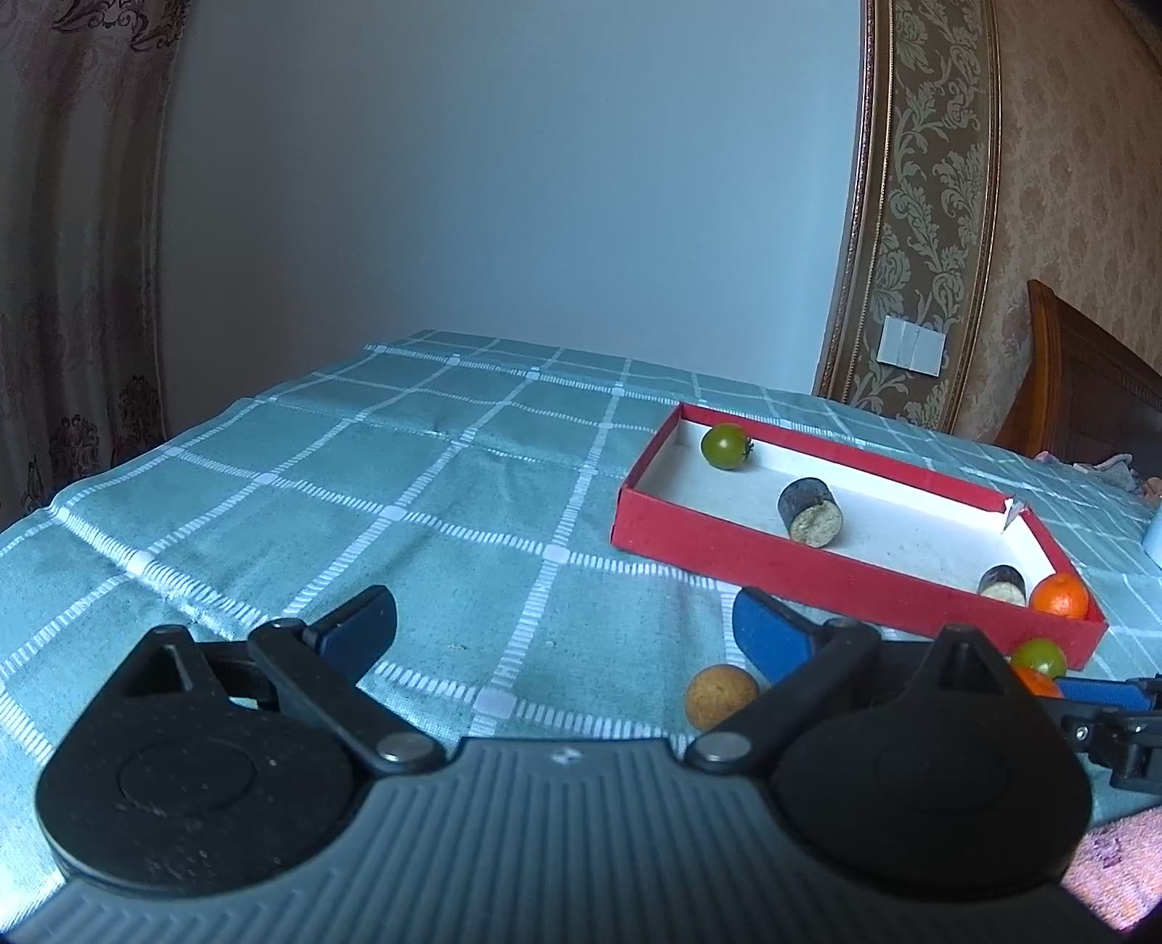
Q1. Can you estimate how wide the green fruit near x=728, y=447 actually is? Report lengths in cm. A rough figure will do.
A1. 3cm

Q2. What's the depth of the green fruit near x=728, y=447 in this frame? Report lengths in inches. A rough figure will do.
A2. 15in

